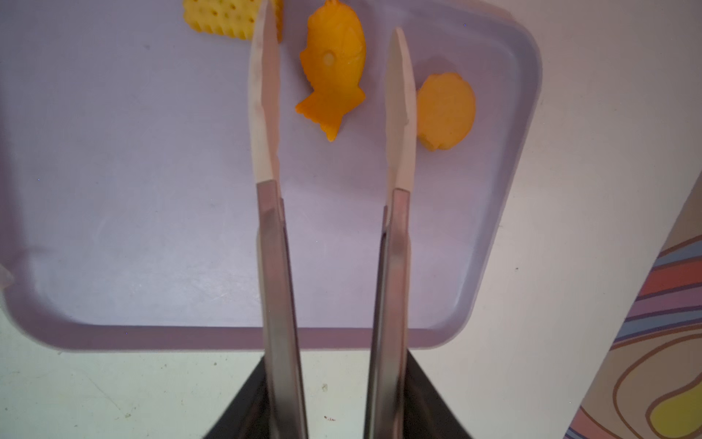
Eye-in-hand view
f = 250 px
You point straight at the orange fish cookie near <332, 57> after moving 0.6cm to the left and 10.1cm up.
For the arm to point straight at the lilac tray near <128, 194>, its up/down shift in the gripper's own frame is 3.5cm up.
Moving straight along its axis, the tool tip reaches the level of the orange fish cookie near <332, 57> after 9.3cm.
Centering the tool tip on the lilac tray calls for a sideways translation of 12.8cm to the left.
